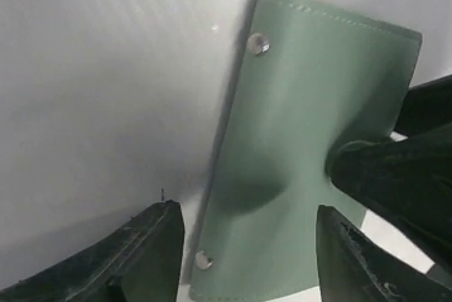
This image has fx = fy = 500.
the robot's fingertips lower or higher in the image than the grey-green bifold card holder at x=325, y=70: Lower.
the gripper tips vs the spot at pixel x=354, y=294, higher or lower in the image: Higher.
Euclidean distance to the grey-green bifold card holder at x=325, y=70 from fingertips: 5.1 cm.
